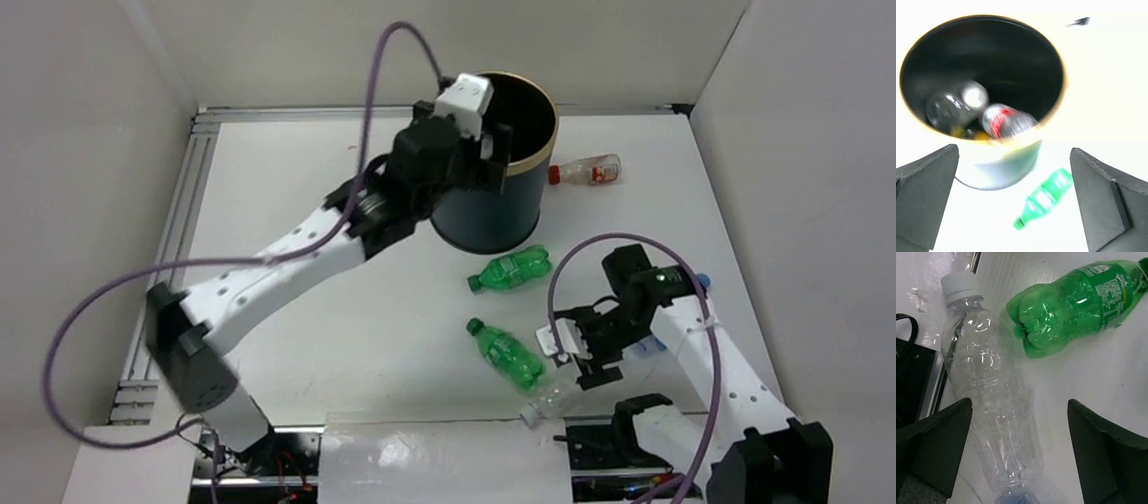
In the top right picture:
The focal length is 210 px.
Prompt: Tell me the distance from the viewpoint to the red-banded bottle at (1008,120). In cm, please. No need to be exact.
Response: Depth: 34 cm.

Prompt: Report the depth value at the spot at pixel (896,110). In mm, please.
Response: Roughly 509 mm.

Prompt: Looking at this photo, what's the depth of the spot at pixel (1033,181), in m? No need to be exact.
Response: It's roughly 0.46 m from the lens.

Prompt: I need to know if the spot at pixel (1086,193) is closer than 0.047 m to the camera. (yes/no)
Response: No.

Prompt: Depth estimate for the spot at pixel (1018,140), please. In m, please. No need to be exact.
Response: 0.22 m.

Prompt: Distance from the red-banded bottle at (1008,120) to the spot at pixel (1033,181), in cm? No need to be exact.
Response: About 19 cm, straight-line.

